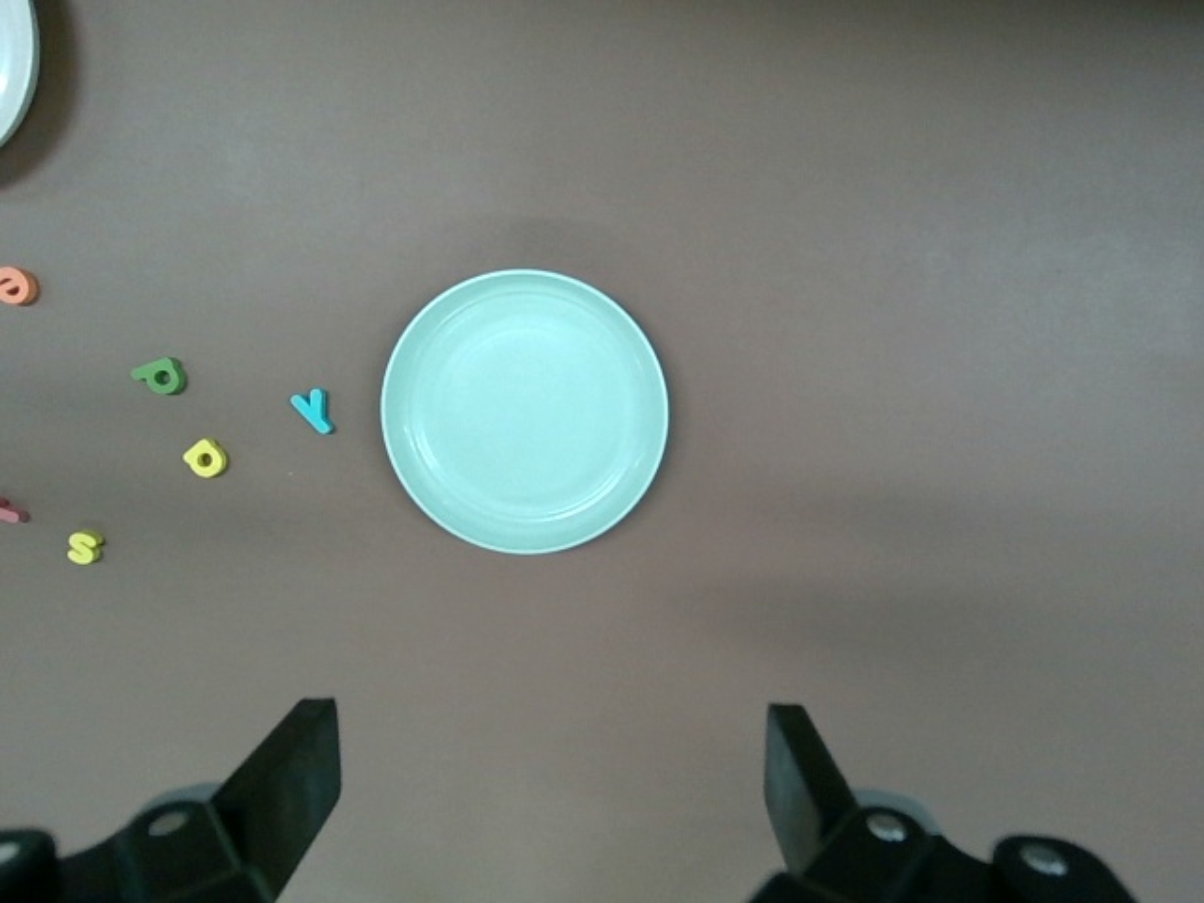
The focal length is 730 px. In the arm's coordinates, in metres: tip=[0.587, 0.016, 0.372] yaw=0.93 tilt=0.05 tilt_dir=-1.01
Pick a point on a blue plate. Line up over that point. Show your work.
Blue plate: pixel (523, 399)
Where the gripper would land: (596, 453)
Error right in the picture ≈ -0.051 m
Error up in the picture ≈ 0.040 m
Picture right, in the arm's axes = (cos(yaw), sin(yaw)) = (cos(0.93), sin(0.93)) = (0.598, 0.802)
Picture up, in the arm's axes = (-sin(yaw), cos(yaw)) = (-0.802, 0.598)
Move = error right × picture right + error up × picture up = -0.051 × (0.598, 0.802) + 0.040 × (-0.802, 0.598) = (-0.063, -0.017) m
Goal = tip + move = (0.587, 0.016) + (-0.063, -0.017) = (0.524, -0.001) m
Length of the move = √((-0.063)² + (-0.017)²) = 0.065 m
Lined up to begin with (within 0.02 m)? 0.065 ≥ 0.02, so no
